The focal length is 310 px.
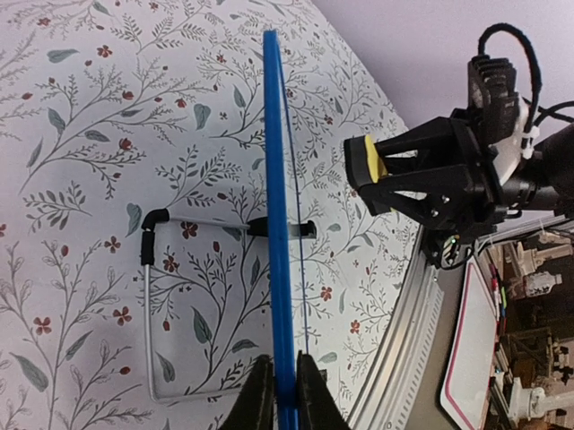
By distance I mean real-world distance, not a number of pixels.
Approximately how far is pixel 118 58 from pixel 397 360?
50.5 cm

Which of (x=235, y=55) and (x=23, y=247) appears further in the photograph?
(x=235, y=55)

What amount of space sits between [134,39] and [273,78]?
0.26 meters

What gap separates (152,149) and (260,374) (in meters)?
0.23

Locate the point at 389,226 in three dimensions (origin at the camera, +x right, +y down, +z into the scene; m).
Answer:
(0.163, 0.024, 0.456)

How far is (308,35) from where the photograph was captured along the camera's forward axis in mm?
488

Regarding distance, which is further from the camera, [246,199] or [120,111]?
[246,199]

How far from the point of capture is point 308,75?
1.454 ft

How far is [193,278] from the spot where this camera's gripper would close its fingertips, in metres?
0.17

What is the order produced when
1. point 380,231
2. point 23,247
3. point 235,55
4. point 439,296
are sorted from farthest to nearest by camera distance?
point 439,296, point 380,231, point 235,55, point 23,247

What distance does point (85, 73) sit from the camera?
22.4 centimetres

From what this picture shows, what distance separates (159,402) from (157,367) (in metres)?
0.03

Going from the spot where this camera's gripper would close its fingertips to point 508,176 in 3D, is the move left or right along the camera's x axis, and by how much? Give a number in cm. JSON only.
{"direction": "right", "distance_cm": 16.1}

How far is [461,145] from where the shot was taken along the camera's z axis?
0.650 feet

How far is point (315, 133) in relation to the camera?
1.330 feet

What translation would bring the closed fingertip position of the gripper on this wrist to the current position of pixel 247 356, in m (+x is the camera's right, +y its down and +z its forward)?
(-0.033, 0.078, 0.156)

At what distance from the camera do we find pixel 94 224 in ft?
0.67

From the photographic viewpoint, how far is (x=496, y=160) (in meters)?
0.19

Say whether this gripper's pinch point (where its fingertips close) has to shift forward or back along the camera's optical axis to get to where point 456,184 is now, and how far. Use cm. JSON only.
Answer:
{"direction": "forward", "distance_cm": 9.3}

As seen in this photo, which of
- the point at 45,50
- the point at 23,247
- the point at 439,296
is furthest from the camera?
the point at 439,296

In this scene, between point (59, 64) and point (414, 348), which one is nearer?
point (59, 64)

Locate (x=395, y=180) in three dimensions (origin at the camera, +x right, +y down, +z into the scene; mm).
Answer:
(78, -21, 204)

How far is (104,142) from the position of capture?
22.4 cm

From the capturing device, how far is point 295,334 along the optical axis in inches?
11.37

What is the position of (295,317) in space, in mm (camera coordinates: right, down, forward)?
(11, 107, 294)

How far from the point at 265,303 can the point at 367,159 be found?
0.16m

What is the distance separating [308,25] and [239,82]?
0.27 m
